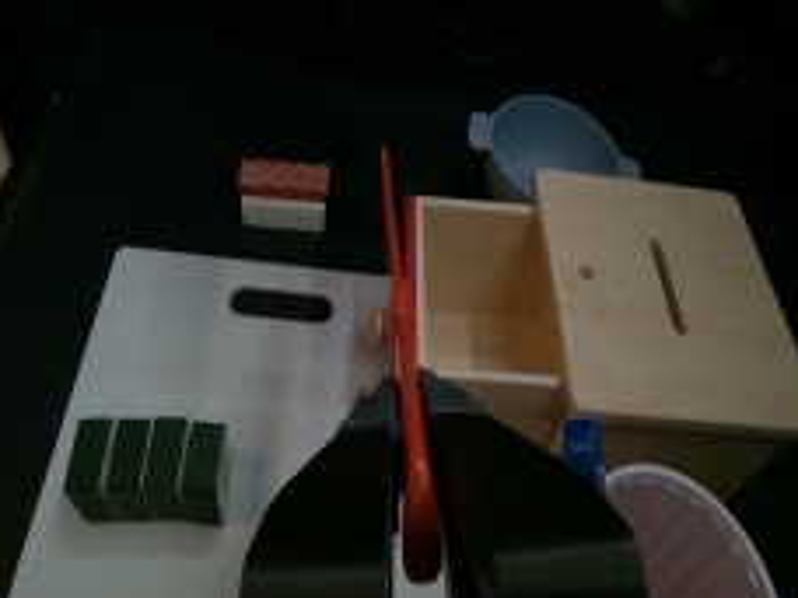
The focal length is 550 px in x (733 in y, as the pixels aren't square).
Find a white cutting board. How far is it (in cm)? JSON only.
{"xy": [180, 344], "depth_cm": 40.1}
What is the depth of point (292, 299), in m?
0.431
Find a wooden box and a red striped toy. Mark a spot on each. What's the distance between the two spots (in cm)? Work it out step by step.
Wooden box: at (617, 292), depth ~ 31.2 cm
Red striped toy: at (292, 190), depth ~ 45.0 cm
Offset across the image ~ 22.1 cm
Depth offset = 45.0 - 31.2 = 13.8 cm
Total distance = sqrt(offset across the image**2 + depth offset**2) = sqrt(22.1**2 + 13.8**2) = 26.1 cm
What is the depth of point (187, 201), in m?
0.467
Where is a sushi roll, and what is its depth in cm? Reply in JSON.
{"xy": [145, 466], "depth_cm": 31.6}
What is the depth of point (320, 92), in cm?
55.8
